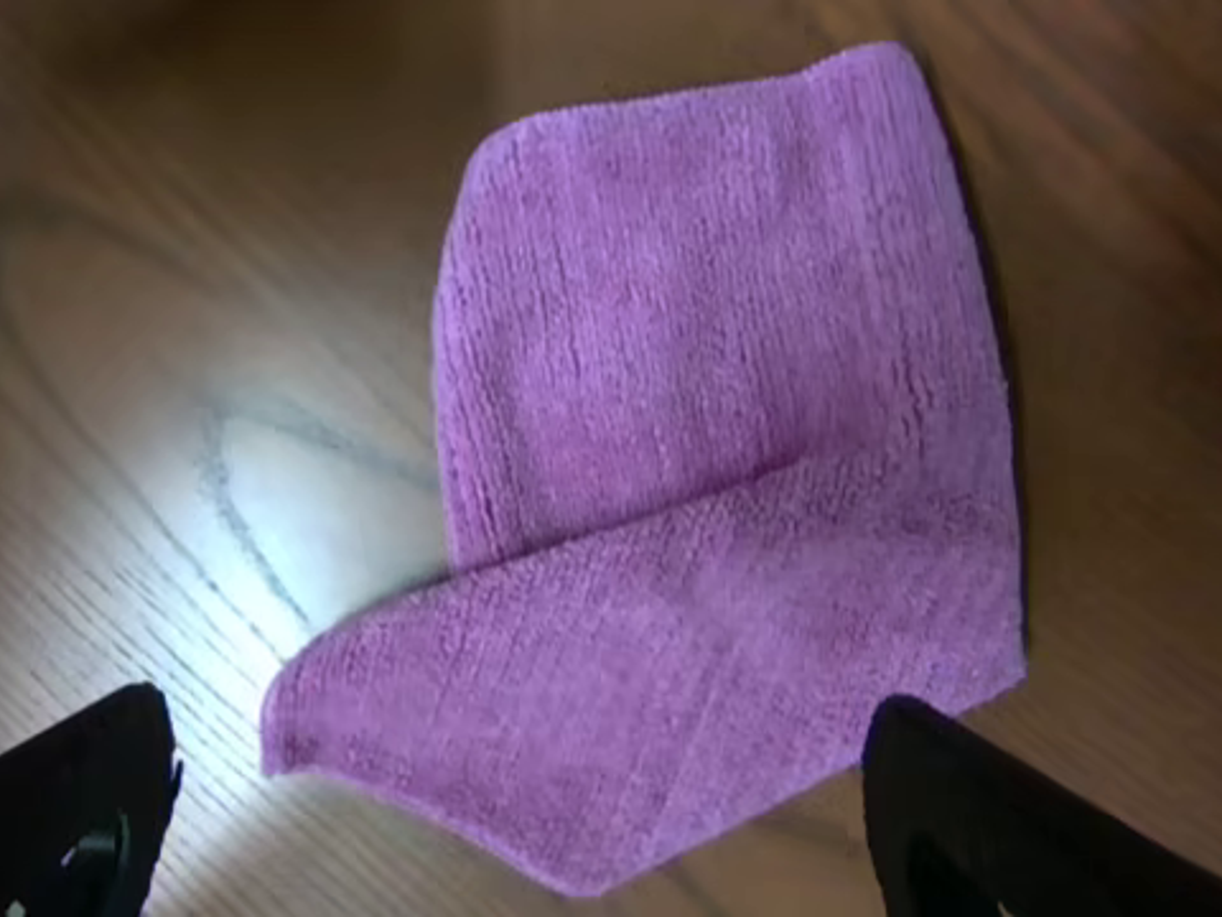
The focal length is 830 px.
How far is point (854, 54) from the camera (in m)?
0.245
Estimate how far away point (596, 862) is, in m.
0.259
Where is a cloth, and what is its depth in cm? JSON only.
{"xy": [719, 385], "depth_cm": 25.2}
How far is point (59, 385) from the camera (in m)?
0.292
